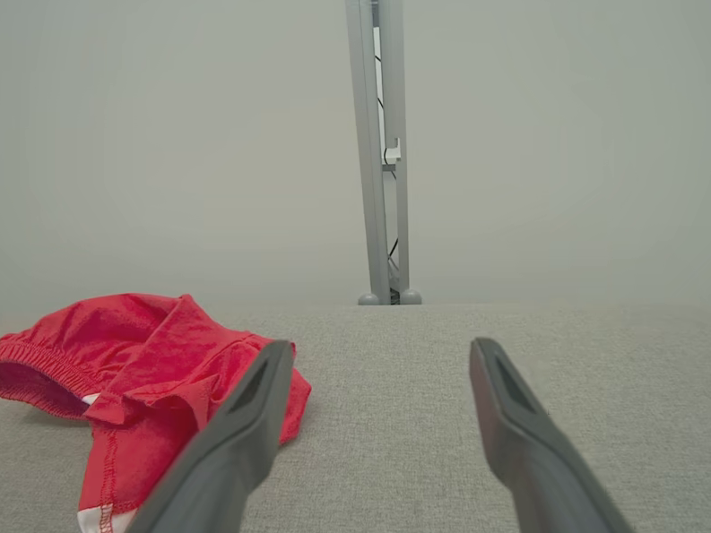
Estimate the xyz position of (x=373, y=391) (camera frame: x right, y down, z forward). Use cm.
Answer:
(1.4, 9.9, 34.3)

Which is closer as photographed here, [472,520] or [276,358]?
[276,358]

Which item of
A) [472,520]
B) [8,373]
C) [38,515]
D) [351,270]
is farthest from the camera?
[351,270]

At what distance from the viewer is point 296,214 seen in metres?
0.762

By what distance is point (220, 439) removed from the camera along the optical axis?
0.075 meters

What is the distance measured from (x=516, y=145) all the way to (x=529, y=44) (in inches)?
5.37

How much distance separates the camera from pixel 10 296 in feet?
2.858

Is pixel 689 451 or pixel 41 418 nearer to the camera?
pixel 689 451

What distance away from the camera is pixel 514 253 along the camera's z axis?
756mm

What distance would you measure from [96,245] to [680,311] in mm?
893

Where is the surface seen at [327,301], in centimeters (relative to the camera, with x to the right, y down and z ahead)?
(-5.1, 6.5, 81.5)

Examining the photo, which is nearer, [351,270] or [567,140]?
[567,140]

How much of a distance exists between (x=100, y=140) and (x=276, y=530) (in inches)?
28.36

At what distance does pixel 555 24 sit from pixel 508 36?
0.210ft

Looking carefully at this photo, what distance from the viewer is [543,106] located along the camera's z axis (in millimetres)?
669

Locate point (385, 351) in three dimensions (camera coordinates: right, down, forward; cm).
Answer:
(2.7, 7.8, 39.9)

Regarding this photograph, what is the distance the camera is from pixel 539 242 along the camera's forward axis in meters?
0.743

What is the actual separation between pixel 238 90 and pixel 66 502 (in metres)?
0.599

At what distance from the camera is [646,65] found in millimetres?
631

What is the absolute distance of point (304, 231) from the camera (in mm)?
771

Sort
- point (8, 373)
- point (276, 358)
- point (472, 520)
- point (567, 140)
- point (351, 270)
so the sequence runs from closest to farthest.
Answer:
point (276, 358) < point (472, 520) < point (8, 373) < point (567, 140) < point (351, 270)

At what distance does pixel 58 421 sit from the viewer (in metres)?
0.336

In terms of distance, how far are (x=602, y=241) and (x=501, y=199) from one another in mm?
186
